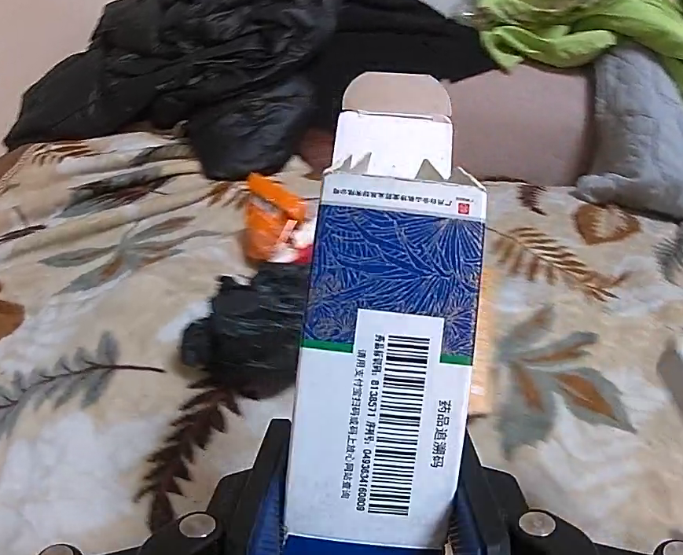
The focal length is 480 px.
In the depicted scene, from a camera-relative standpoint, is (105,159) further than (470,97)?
No

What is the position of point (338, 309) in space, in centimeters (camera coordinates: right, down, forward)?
(-0.1, 0.6, 9.3)

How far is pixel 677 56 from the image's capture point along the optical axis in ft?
1.931

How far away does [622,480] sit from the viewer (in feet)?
0.766

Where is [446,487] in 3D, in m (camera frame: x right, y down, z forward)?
(0.020, 0.041, 0.086)

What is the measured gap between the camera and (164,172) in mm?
577

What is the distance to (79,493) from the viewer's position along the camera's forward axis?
20.9 cm

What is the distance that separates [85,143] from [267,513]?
0.678 meters

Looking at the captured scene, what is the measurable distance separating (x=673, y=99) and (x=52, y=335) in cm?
86.1

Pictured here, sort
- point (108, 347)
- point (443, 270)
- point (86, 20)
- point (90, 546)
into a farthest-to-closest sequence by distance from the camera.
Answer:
point (86, 20), point (108, 347), point (90, 546), point (443, 270)

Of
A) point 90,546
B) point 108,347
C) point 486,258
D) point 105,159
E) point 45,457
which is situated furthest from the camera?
point 105,159

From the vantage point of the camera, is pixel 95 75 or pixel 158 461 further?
pixel 95 75

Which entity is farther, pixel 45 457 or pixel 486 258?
pixel 486 258

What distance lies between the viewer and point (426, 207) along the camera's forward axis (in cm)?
9.4

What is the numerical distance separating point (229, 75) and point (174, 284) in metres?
0.357

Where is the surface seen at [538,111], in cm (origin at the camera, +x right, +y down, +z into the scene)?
(31.0, -27.0, 69.3)

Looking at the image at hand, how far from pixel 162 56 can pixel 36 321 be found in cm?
43.4

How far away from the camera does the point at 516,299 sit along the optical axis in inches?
15.69

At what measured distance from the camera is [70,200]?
50.7 cm

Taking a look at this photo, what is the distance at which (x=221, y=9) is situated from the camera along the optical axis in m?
0.598

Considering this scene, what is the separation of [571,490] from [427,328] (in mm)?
210

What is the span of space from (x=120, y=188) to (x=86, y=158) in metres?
0.099

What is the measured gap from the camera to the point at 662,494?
0.721 feet
